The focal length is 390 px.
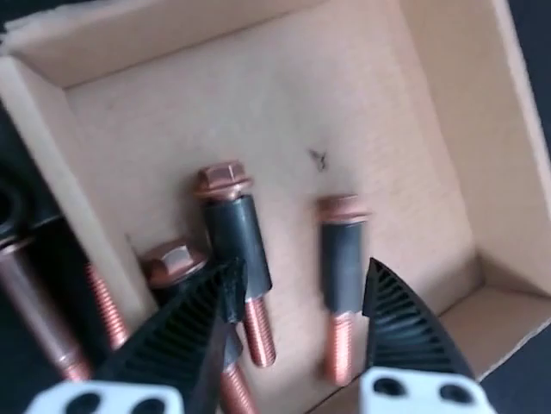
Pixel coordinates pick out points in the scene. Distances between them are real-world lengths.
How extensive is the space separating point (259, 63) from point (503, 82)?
0.09 metres

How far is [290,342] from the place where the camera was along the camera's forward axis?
6.37 inches

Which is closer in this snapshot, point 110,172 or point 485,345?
point 110,172

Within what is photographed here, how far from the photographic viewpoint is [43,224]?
12.7 centimetres

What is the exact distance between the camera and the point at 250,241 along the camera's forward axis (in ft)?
0.44

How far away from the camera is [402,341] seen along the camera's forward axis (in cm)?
9.1

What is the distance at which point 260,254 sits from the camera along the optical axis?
138 mm

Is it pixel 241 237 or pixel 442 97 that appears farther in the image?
pixel 442 97

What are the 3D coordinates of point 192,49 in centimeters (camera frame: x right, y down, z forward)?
(-3.3, -5.6, 13.7)

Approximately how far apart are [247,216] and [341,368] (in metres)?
0.08

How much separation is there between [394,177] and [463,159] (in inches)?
1.33

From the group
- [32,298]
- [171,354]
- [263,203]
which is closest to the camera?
[171,354]

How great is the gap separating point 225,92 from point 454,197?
0.12m

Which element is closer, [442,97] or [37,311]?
[37,311]

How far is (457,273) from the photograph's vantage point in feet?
0.62

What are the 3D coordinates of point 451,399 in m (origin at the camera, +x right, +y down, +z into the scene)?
(0.032, 0.037, 0.075)

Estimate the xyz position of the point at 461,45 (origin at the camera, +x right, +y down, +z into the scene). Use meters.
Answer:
(0.069, -0.064, 0.154)

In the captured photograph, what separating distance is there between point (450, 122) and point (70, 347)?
6.80 inches

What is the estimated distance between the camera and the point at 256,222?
5.46 inches

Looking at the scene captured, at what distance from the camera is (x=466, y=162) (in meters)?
0.18

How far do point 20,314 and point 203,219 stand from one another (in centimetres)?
6.5

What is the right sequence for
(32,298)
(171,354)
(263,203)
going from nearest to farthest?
1. (171,354)
2. (32,298)
3. (263,203)

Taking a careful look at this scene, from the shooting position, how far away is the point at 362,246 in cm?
15.8
